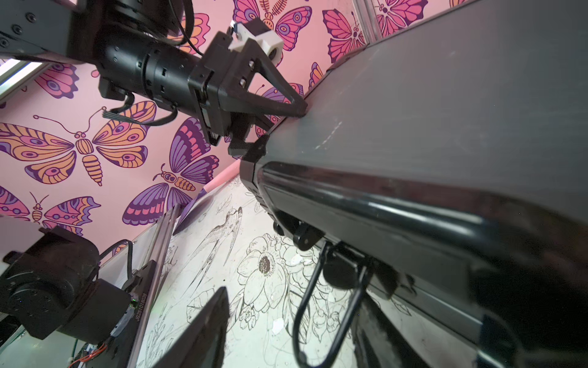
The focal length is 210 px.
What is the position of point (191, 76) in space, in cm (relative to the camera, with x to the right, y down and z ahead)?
(-8.0, -8.0, 17.0)

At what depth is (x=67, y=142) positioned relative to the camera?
476 millimetres

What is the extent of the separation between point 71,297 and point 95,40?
267 mm

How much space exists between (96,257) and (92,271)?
18mm

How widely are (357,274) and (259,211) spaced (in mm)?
253

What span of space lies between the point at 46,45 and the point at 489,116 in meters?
0.29

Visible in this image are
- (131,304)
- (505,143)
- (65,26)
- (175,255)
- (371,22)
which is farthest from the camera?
(371,22)

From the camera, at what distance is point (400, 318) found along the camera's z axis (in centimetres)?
13.6

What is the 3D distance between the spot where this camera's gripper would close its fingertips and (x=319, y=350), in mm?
86

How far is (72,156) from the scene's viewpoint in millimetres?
488

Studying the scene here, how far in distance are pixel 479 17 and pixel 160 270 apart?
1.654ft

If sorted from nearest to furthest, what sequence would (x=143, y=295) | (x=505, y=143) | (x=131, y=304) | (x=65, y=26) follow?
(x=505, y=143), (x=65, y=26), (x=131, y=304), (x=143, y=295)

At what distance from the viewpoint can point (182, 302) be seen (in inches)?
10.85

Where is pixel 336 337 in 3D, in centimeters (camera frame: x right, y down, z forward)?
(1.9, 5.9, 8.3)

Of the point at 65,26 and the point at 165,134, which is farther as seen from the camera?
the point at 165,134

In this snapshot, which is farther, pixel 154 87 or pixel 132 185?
pixel 132 185

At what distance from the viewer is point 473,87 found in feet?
0.31

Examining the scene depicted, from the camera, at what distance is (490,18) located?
132mm

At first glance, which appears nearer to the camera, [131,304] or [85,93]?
[131,304]

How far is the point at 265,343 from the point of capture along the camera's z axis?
17.4cm

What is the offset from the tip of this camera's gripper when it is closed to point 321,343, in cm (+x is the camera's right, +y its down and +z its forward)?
(2.3, 6.0, 5.6)

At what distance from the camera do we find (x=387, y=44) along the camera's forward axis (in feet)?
0.69

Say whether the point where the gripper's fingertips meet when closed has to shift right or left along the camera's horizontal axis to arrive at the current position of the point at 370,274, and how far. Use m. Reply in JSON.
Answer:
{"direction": "right", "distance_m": 0.033}

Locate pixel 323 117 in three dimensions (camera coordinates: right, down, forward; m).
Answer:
(0.028, -0.048, 0.169)

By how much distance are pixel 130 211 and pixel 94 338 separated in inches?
14.26

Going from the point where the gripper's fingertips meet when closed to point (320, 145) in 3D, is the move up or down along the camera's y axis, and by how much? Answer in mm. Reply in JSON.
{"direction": "up", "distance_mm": 72}

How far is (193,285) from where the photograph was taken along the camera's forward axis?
0.29 metres
